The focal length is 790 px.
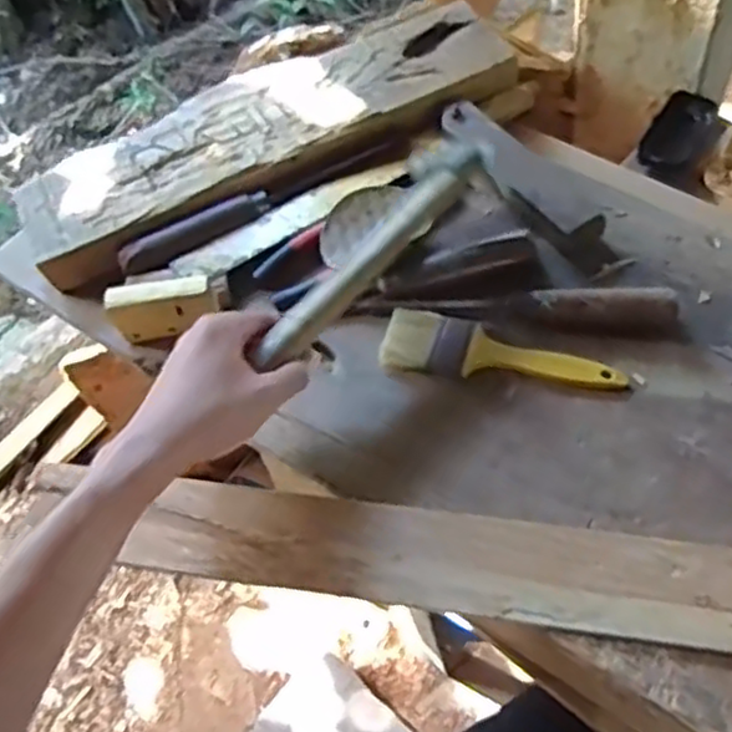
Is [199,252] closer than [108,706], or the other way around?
[199,252]

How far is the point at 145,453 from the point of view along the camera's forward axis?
474 millimetres

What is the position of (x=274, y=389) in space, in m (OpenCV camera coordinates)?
(-0.057, 0.014, 0.515)

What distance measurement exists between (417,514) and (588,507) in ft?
0.371

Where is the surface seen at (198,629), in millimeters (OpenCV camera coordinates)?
(-259, 413, 1313)

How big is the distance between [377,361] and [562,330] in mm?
141

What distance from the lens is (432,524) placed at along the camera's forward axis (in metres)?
0.529

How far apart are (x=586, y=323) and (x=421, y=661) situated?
0.790m

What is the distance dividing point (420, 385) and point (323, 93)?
307 millimetres

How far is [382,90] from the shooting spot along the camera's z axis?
0.716 meters

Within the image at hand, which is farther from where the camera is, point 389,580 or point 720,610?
point 389,580

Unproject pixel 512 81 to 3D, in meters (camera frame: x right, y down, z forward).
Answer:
(0.140, -0.274, 0.739)

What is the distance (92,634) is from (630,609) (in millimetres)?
1113

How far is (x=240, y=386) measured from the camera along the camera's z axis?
19.61 inches

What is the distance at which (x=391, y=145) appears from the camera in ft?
2.299

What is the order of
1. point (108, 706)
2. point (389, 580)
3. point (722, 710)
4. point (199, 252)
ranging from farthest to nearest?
point (108, 706) > point (199, 252) > point (389, 580) > point (722, 710)

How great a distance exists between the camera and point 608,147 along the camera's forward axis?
3.145ft

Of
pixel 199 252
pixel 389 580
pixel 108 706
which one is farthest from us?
pixel 108 706

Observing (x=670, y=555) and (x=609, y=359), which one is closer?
(x=670, y=555)

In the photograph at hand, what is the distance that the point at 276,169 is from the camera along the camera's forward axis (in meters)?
0.687

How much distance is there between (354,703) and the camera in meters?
1.157

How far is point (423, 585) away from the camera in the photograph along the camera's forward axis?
1.681 ft

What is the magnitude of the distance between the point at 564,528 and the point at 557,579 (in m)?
0.036
